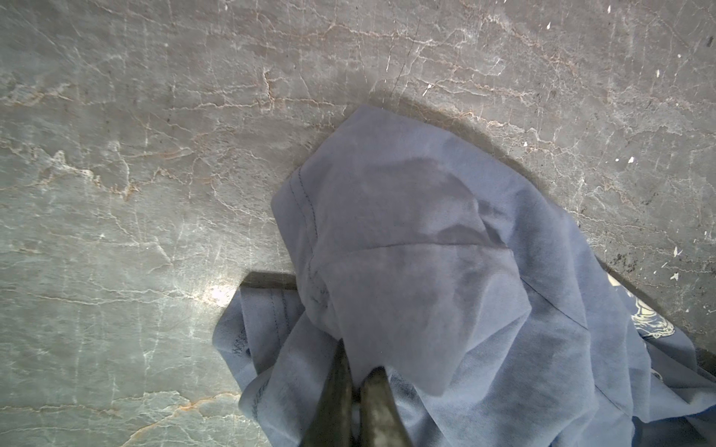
Prompt: Could you estimate how far the surface at column 558, row 358 is from the camera? Round it. Spell it out.
Response: sixteen centimetres

Prompt: Could you estimate how far the surface at column 655, row 335 is from the camera? Round it. Spell it out.
Response: twenty-three centimetres

Prompt: Could you estimate how far the surface at column 284, row 271 is from the camera? Round it. Spell it out.
Response: sixteen centimetres

Prompt: Could you estimate how far the surface at column 517, row 25 is from the camera? Round it. Spell it out.
Response: eighteen centimetres

Prompt: Could you estimate how far the surface at column 130, row 173 is from the camera? Round it. Spell it out.
Response: fourteen centimetres

Prompt: Could you estimate how far the surface at column 640, row 377 is from the camera? Round it. Spell it out.
Response: twenty centimetres

Prompt: What distance is the surface at column 268, row 117 from the camera at? Round it. Spell it out.
Response: fifteen centimetres

